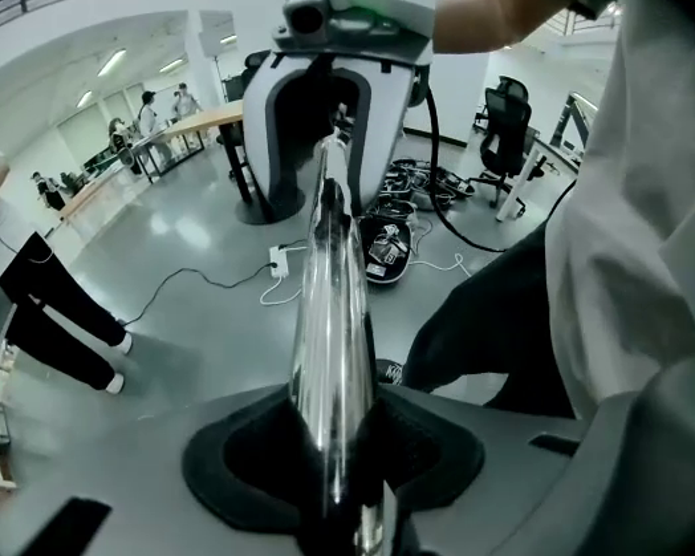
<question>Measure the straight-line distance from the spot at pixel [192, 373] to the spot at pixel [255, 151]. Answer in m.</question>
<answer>1.052 m</answer>
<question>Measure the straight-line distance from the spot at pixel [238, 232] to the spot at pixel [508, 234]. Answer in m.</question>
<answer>2.188 m</answer>
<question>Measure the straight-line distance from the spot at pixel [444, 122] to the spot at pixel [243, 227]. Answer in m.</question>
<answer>3.396 m</answer>
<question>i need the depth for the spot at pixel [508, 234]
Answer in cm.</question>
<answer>149.2 cm</answer>
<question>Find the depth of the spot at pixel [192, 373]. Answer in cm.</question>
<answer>72.7 cm</answer>
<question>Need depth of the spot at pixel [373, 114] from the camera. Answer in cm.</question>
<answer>9.3 cm</answer>
